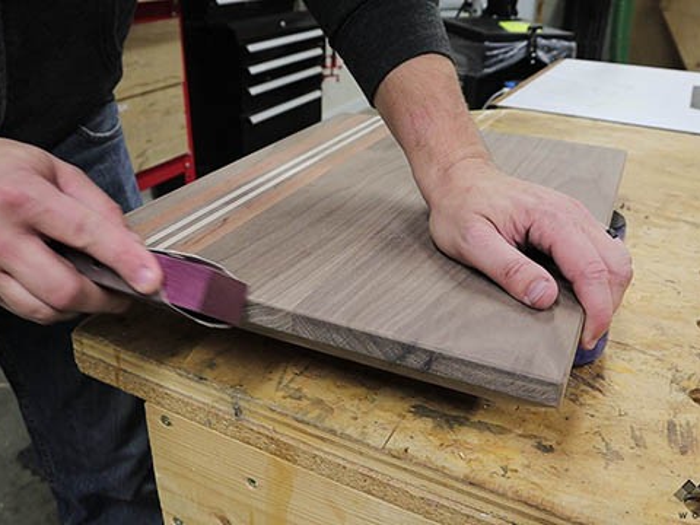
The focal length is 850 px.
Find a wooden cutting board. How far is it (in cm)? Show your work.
Pixel: (382, 258)
Edges: (137, 210), (579, 306)
Span in the image = √((579 - 137)² + (306 - 210)²) = 452 px
Physical span ≈ 29.0 cm
Depth = focal length × physical span / span in the image = 850 × 29.0 / 452 = 54.5 cm
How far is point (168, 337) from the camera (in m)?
0.535
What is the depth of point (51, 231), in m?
0.444
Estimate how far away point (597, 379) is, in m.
0.520
